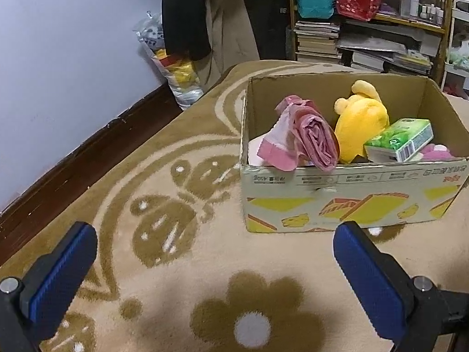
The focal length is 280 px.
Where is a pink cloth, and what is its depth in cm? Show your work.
Position in the image: (301, 134)
Edge pixels: (292, 170), (317, 110)
Size in the image = sqrt((317 - 292)**2 + (170 - 110)**2) = 65 px
Physical size ~ 4.8 cm
Depth = focal length * physical size / size in the image = 280 * 4.8 / 65 = 20.7 cm
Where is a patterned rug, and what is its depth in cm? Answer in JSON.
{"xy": [202, 325], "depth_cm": 21.9}
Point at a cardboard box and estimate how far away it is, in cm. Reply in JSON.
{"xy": [306, 199], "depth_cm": 24.1}
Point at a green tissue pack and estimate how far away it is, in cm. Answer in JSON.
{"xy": [407, 136], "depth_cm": 25.5}
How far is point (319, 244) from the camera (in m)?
0.272
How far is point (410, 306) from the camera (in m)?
0.054
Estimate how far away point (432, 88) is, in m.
0.271
